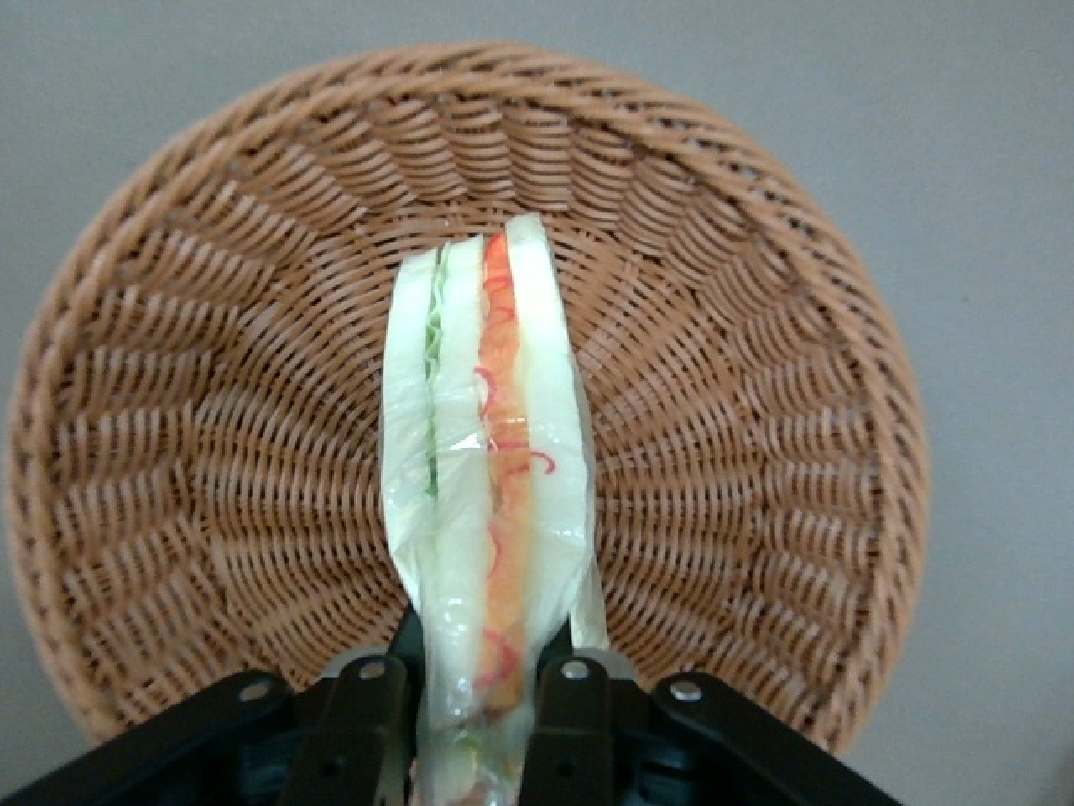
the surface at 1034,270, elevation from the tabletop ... 0.0 inches
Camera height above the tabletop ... 10.0 inches
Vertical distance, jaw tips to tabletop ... 3.9 inches
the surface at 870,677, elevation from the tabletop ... 2.3 inches
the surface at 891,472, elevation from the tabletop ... 2.4 inches
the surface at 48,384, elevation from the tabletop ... 2.2 inches
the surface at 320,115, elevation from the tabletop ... 2.1 inches
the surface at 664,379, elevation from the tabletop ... 0.7 inches
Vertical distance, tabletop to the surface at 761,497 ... 0.6 inches
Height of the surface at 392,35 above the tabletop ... 0.0 inches
